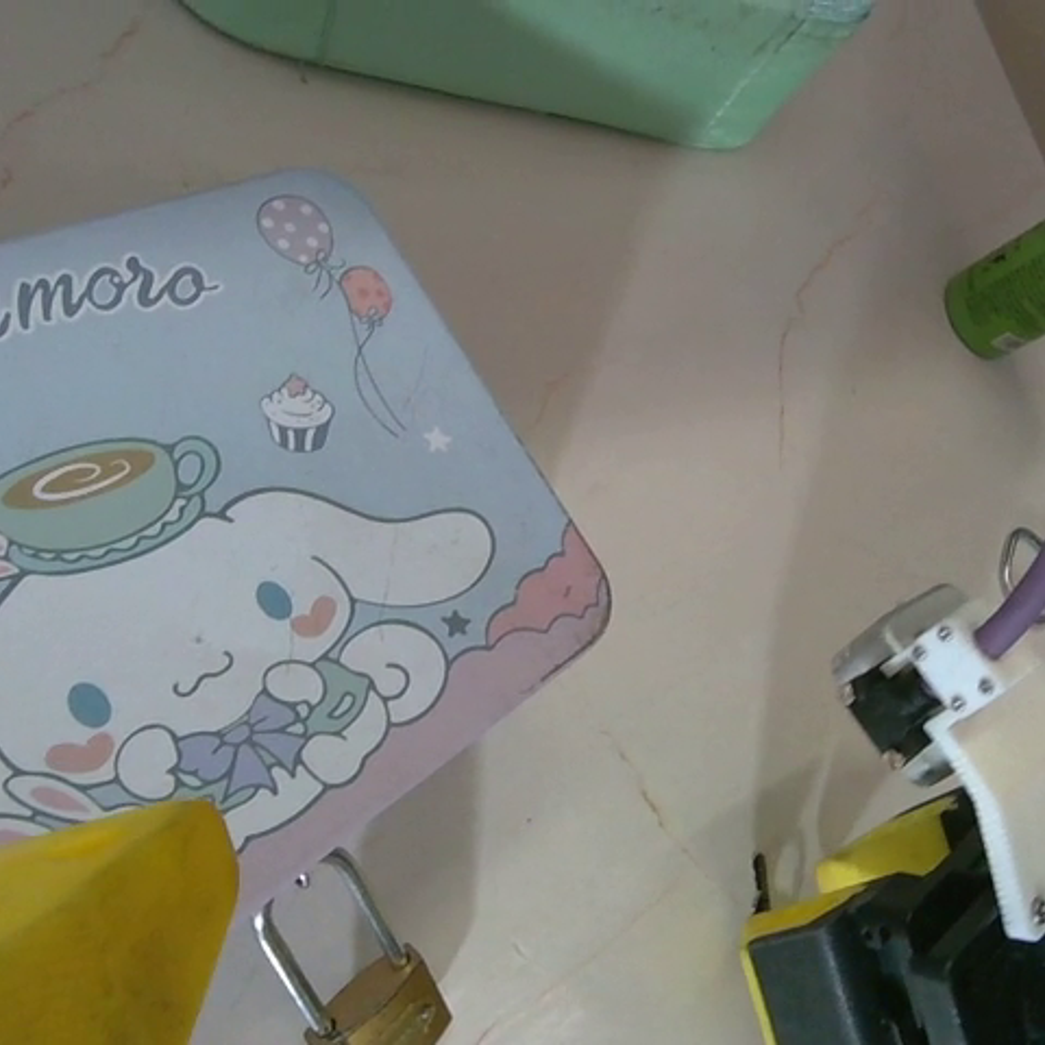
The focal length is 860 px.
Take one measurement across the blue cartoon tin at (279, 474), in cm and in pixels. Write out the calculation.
Physical size ≈ 14.9 cm
Edges: (279, 175), (279, 889)
Size in the image = 889 − 175 = 714 px
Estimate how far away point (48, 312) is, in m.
0.159
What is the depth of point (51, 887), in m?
0.071
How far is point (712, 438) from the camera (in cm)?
33.5
